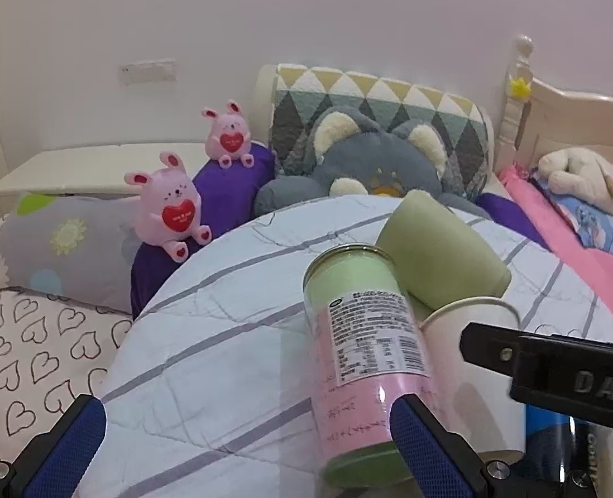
checking depth order, pixel [210, 201] or pixel [539, 330] nearer the camera? Return JSON. -> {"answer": "pixel [539, 330]"}
Depth reading at pixel [203, 371] (inches)? Return JSON. -> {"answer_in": 7.4}
What's the range from the camera to pixel [226, 73] (inches)? Return JSON. -> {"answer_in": 39.7}
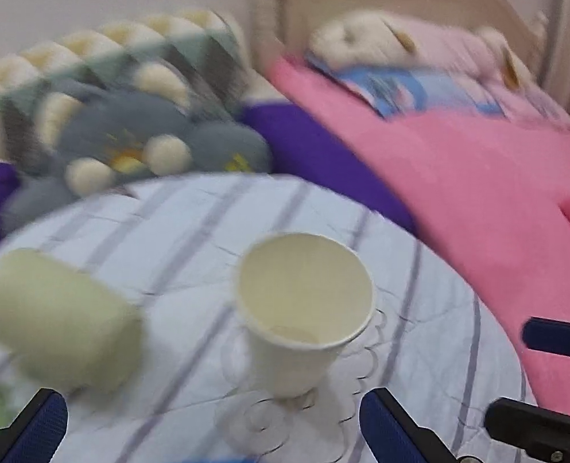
checking depth order, pixel [158, 225] or pixel [265, 168] nearer the camera? Return JSON. -> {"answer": "pixel [158, 225]"}
Depth reading at pixel [58, 363] (inches)? Return JSON. -> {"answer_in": 6.4}
What's the range from the camera to pixel [271, 427] (inches)? Return JSON. -> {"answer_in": 7.4}
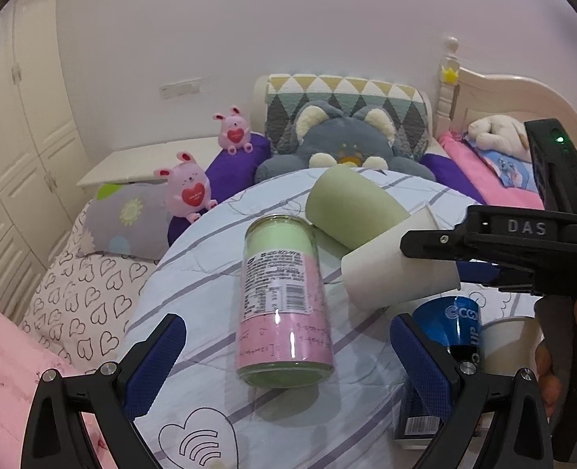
checking depth order, pixel [204, 291] or pixel [243, 362] nearer the camera? Return JSON. -> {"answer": "pixel [243, 362]"}
Depth reading at pixel [233, 100] (inches)? Return JSON. -> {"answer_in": 39.7}
What's the range from the camera to pixel [288, 429] (inches)? Return JSON. -> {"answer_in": 5.2}
